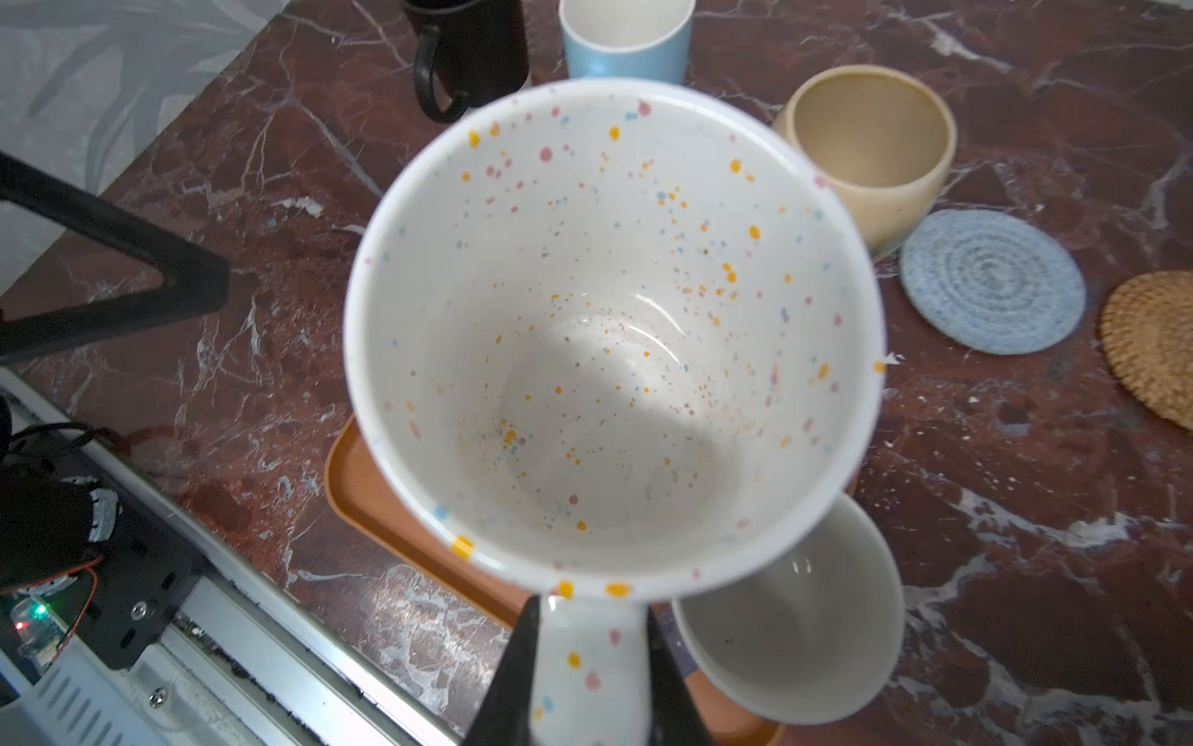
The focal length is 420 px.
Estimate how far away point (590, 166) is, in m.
0.10
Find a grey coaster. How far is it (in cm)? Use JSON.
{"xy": [991, 281], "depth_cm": 28.4}
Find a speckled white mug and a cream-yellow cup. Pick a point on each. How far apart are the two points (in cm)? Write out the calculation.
Speckled white mug: pixel (615, 340), depth ≈ 14.0 cm
Cream-yellow cup: pixel (872, 125), depth ≈ 25.8 cm
Difference across the image ≈ 21.4 cm
Depth difference = 25.8 − 14.0 = 11.8 cm
Total distance = √(difference across the image² + depth difference²) = √(21.4² + 11.8²) = 24.4 cm
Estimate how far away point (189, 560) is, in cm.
27.7
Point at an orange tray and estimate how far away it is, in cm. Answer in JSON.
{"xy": [362, 498], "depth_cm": 28.4}
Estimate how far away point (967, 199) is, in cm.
31.4
